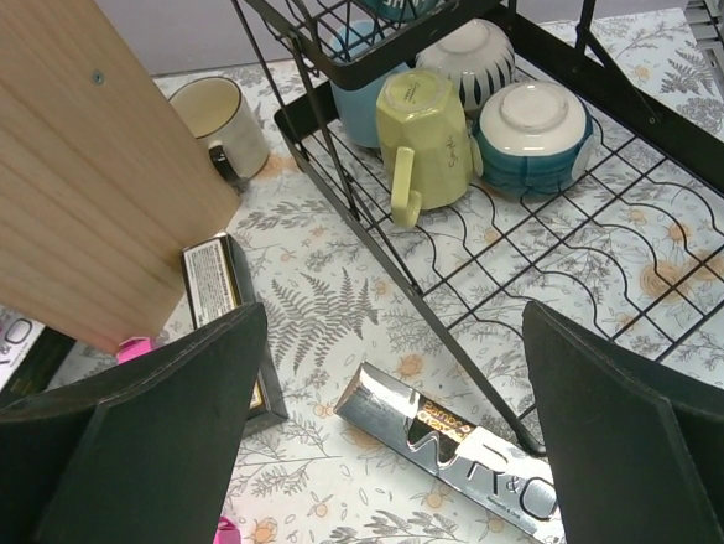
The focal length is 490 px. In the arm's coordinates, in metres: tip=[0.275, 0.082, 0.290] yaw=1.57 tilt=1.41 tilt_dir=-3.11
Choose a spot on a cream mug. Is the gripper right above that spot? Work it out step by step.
Cream mug: at (211, 104)
Spot straight below the gripper: (451, 444)
Gap right in the image ≈ -0.231 m
Gap up in the image ≈ 0.331 m
Image right, in the arm's axes = (cos(yaw), sin(yaw)) = (cos(1.57), sin(1.57)) = (0.001, 1.000)
Image up, in the arm's axes = (-sin(yaw), cos(yaw)) = (-1.000, 0.001)
Move = gap right × image right + gap up × image up = -0.231 × (0.001, 1.000) + 0.331 × (-1.000, 0.001) = (-0.331, -0.231) m
New position = tip + move = (0.275, 0.082) + (-0.331, -0.231) = (-0.056, -0.149) m
Length of the move = √((-0.331)² + (-0.231)²) = 0.404 m
Lined up (within 0.02 m)? 0.404 ≥ 0.02, so no
